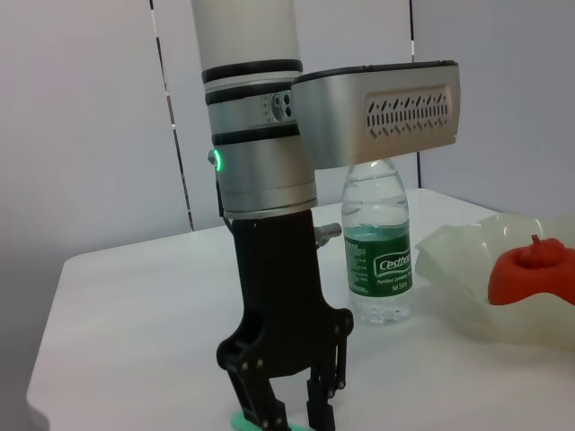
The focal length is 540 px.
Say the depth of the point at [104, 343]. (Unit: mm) The point at [104, 343] lies at roughly 537 mm from the camera.
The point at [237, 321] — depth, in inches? From where the picture was taken, the point at [237, 321] is about 21.6 in away.
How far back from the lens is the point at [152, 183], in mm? Measured from the camera, the point at [152, 183] is 880 mm away.
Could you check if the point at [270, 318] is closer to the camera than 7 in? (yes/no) No
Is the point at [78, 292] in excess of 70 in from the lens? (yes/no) No
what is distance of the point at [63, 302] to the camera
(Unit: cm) The point at [63, 302] lies at roughly 65.7 cm from the camera.
